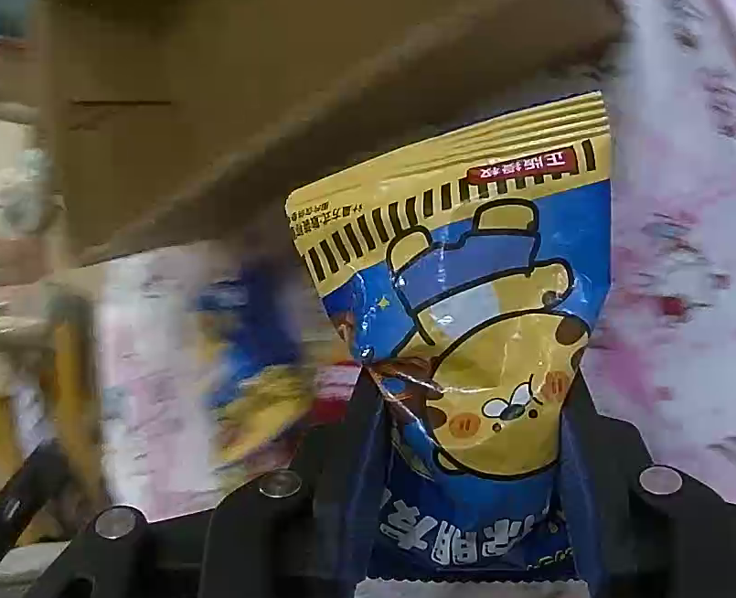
In this image, the depth of the blue-yellow snack bag at (485, 265) is roughly 0.11m.
Pixel (542, 9) is at a depth of 0.13m.
Pixel (542, 15) and pixel (2, 225) differ in depth, and the closer of them is pixel (542, 15).
From the look of it, pixel (175, 425) is 0.38m from the camera.
Comparing how far pixel (138, 425) and pixel (386, 592) are from the camera, the farther is pixel (138, 425).
The estimated distance from pixel (138, 425) to the blue-yellow snack bag at (485, 265) is 0.38m.
Pixel (61, 136) appears at a camera distance of 0.29m.
